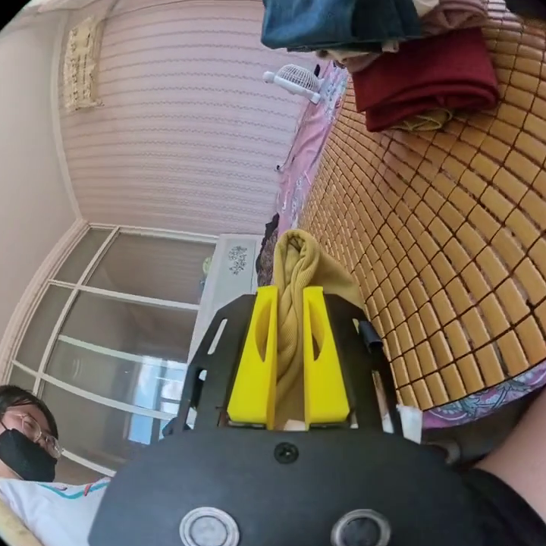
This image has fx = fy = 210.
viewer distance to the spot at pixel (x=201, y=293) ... 2.27 meters
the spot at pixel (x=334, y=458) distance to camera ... 0.04 meters
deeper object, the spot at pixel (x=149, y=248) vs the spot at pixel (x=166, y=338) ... the spot at pixel (x=149, y=248)
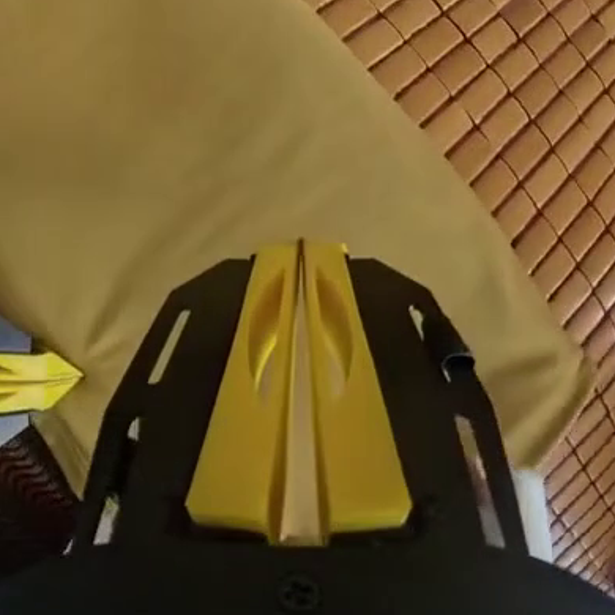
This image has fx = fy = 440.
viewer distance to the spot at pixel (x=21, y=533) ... 0.44 meters
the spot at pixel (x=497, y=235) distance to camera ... 0.28 meters
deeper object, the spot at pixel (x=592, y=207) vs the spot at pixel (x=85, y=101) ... the spot at pixel (x=592, y=207)
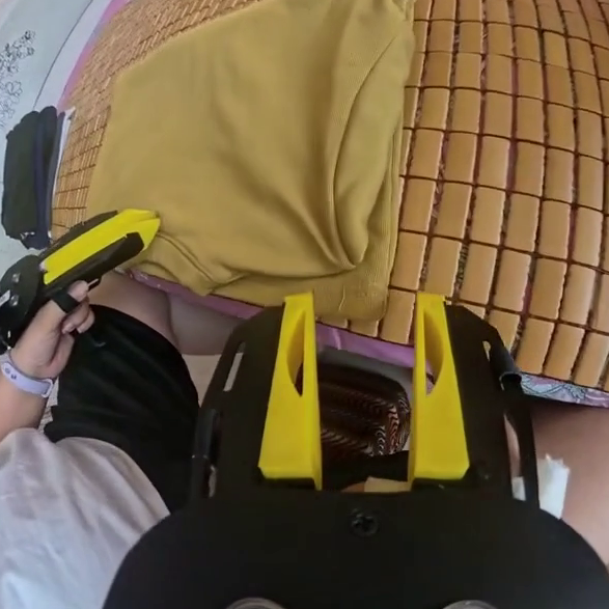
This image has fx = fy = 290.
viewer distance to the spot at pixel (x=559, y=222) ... 0.16 meters
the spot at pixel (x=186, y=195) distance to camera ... 0.31 meters
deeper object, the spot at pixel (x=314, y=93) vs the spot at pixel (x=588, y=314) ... the spot at pixel (x=314, y=93)
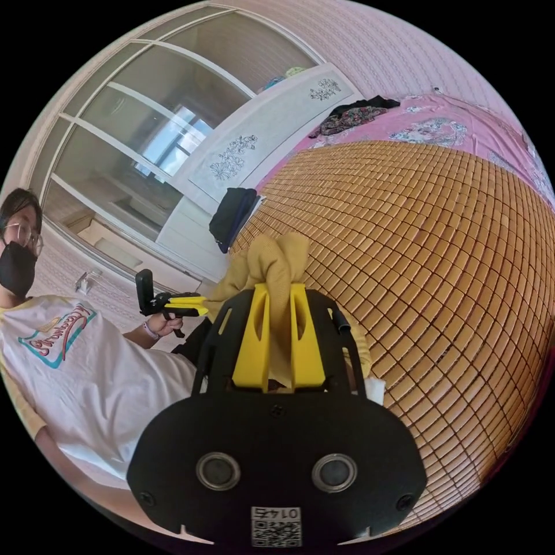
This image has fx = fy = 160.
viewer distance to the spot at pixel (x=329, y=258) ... 0.43 meters
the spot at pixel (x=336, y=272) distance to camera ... 0.39 meters
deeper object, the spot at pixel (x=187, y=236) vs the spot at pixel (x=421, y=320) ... the spot at pixel (x=187, y=236)
